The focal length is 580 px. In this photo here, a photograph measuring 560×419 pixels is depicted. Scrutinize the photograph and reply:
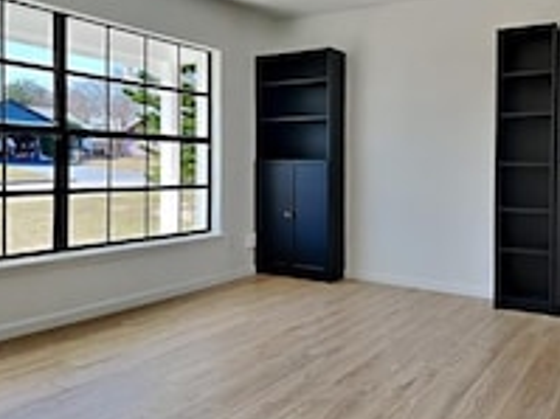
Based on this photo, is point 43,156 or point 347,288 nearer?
point 43,156

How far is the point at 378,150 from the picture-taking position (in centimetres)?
506

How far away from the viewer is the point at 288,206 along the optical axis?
5365 millimetres

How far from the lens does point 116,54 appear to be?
171 inches

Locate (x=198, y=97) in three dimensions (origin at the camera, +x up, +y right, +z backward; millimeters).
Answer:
(1016, -653, -5047)

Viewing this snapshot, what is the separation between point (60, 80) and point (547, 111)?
134 inches

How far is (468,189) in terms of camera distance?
4565 millimetres

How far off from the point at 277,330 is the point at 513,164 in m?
2.10

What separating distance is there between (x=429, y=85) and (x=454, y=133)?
47 centimetres

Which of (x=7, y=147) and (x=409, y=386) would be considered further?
(x=7, y=147)

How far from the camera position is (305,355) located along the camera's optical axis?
3289 millimetres

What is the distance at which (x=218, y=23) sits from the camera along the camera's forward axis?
4933 millimetres

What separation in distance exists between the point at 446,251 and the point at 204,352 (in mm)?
2275

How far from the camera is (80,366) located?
10.6 feet

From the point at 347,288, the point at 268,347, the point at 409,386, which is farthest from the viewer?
the point at 347,288

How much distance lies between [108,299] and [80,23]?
1.91 m

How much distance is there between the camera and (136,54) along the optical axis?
176 inches

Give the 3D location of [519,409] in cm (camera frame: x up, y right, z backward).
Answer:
(-84, 106, -251)

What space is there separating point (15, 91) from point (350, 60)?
274cm

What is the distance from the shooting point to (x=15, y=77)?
3.75 meters

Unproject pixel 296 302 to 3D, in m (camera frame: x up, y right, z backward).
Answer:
(-0.66, 0.18, -4.49)

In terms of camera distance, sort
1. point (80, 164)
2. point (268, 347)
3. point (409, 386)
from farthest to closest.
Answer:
point (80, 164) → point (268, 347) → point (409, 386)

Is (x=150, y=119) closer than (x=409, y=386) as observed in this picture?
No
